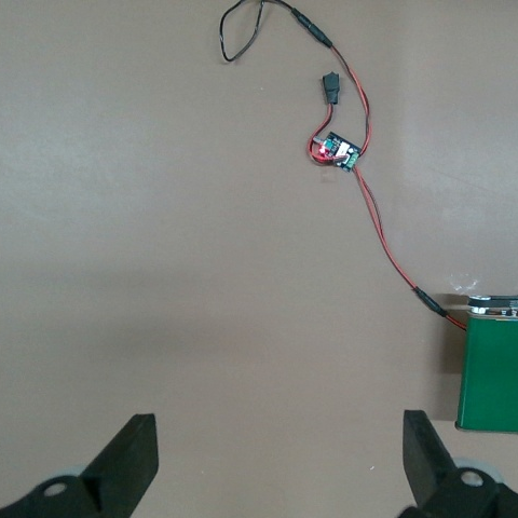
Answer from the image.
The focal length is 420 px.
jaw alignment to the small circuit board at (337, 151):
Right by 47 millimeters, then up by 177 millimeters.
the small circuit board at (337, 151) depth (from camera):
558 millimeters.
